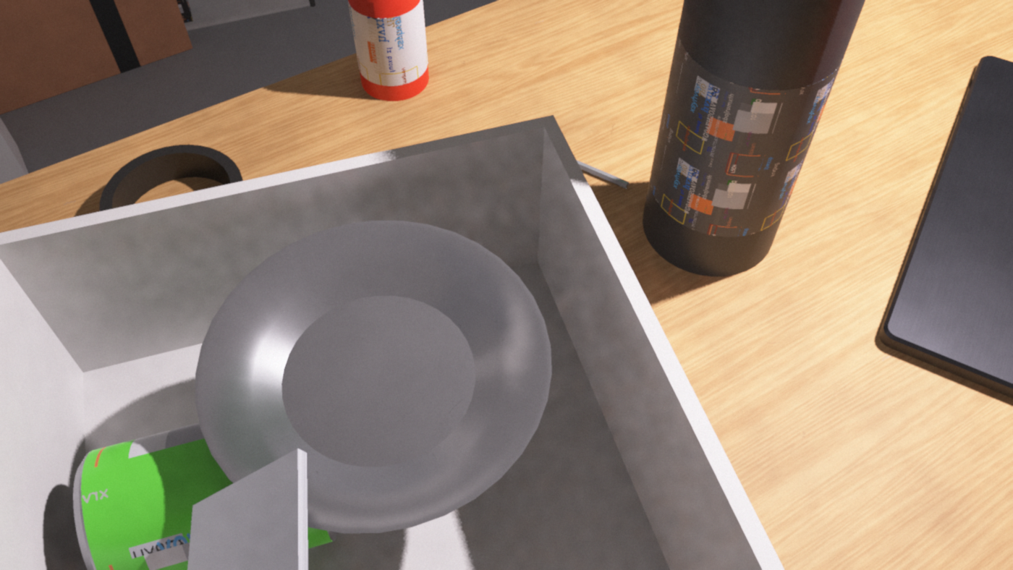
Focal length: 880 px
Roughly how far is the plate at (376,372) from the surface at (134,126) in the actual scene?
About 72.1 inches

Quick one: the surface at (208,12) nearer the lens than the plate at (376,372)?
No

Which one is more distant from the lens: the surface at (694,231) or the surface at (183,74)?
The surface at (183,74)

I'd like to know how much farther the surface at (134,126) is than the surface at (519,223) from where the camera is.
About 58.7 inches

